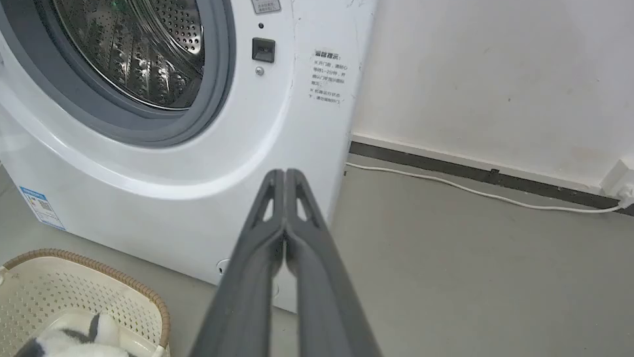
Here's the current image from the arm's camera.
camera-to-pixel [14, 198] distance ... 69.6 centimeters
proximity winner pixel [281, 99] vs pixel [623, 191] ... pixel [281, 99]
nearer to lens (pixel [231, 219] / pixel [422, 244]) ... pixel [231, 219]
depth at pixel [133, 106] ... 47.5 centimeters
pixel [368, 205] depth from viewpoint ... 83.7 centimeters
real distance pixel [368, 205] to pixel [14, 198] ... 88.2 centimeters
